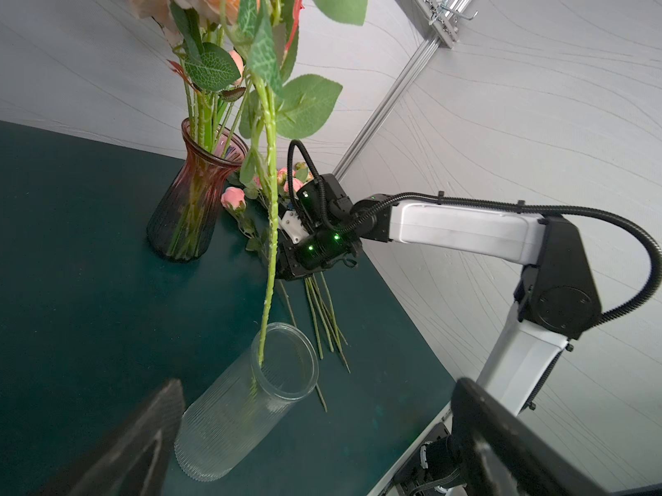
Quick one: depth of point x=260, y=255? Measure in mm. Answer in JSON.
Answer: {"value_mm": 606}
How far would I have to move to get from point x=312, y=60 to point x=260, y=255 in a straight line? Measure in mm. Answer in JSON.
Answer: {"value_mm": 469}
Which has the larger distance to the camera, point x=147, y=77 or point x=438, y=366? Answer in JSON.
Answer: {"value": "point x=438, y=366"}
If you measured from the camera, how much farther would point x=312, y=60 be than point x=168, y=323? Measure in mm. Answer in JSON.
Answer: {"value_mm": 275}
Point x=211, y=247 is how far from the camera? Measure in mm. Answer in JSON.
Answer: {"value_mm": 538}
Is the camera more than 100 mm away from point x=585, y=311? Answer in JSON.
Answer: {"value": true}
